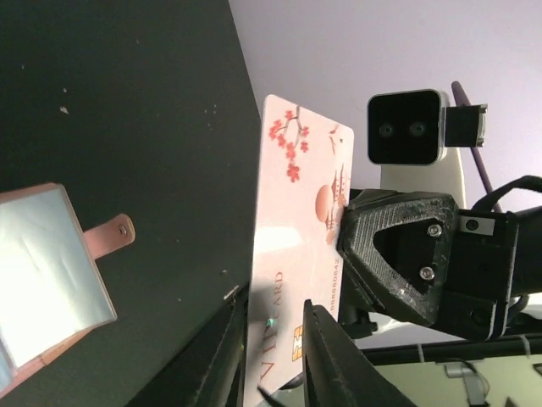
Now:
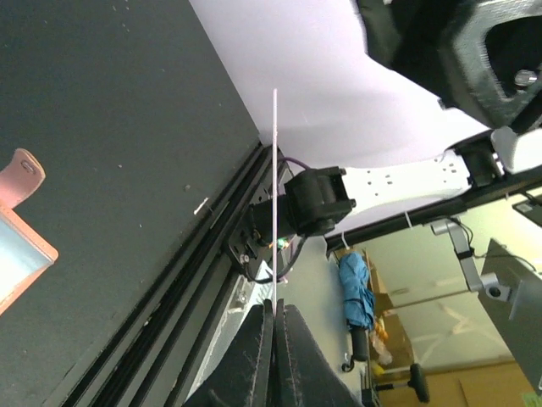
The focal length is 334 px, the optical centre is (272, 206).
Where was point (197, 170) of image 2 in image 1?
[235, 258]
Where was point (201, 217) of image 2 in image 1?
[225, 304]
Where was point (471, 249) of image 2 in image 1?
[485, 404]
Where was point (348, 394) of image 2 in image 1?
on the gripper
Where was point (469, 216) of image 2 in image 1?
[488, 366]
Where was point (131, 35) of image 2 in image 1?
[212, 134]
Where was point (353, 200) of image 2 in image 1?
[375, 321]
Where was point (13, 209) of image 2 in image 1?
[95, 261]
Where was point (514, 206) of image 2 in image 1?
[535, 366]
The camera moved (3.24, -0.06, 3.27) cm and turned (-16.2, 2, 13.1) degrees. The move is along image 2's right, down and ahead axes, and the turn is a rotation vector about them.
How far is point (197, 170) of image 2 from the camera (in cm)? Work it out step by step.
In image 1: (235, 258)
Lens distortion: small
With the camera's turn undone = (235, 258) rotated by (16.2, -2, -13.1) degrees = (225, 172)
Parallax in x = 225 - 197 = 28 px
Pixels from centre = 225 - 272 = -47 px
Depth = (focal length * move right - pixels from centre * move ahead) / parallax = (334 * 3.24 - (-47) * 3.27) / 28 = (1082.16 - (-153.69)) / 28 = 1235.85 / 28 = 44.1 cm
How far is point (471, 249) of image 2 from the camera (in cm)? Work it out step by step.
In image 1: (485, 404)
Lens distortion: small
With the camera's turn undone = (485, 404) rotated by (16.2, -2, -13.1) degrees = (475, 246)
Parallax in x = 475 - 471 = 4 px, too small to triangulate
Estimated depth ≈ 77.7 cm
